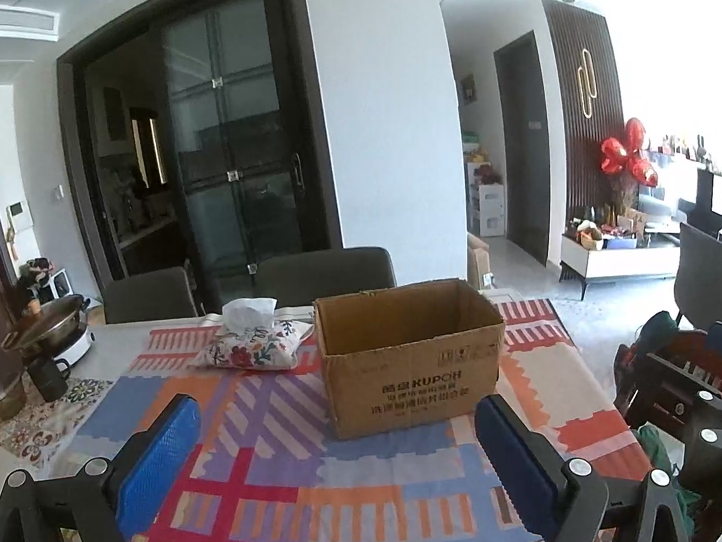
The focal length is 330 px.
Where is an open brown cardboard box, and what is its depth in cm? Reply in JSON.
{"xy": [412, 362], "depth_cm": 37.8}
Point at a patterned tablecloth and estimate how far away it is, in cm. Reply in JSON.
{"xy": [288, 482], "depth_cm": 38.1}
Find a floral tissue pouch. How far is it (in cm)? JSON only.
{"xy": [255, 346], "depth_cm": 59.4}
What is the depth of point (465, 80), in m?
3.41
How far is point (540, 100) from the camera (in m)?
2.05
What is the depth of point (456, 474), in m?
0.35
